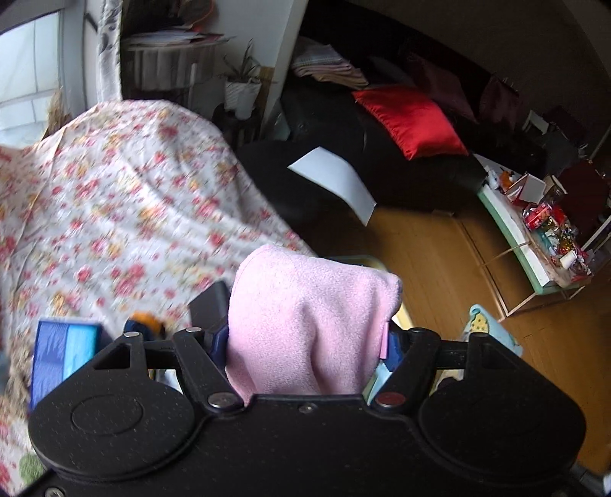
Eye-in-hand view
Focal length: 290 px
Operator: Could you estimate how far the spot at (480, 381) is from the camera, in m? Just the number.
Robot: 0.060
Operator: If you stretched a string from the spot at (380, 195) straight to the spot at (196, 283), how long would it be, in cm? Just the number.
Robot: 91.6
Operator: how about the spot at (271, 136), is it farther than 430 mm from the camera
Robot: Yes.
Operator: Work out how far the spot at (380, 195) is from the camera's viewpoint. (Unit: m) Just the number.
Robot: 1.117
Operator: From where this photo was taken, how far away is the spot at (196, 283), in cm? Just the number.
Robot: 36.1
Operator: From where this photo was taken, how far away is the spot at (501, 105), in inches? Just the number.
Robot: 77.3
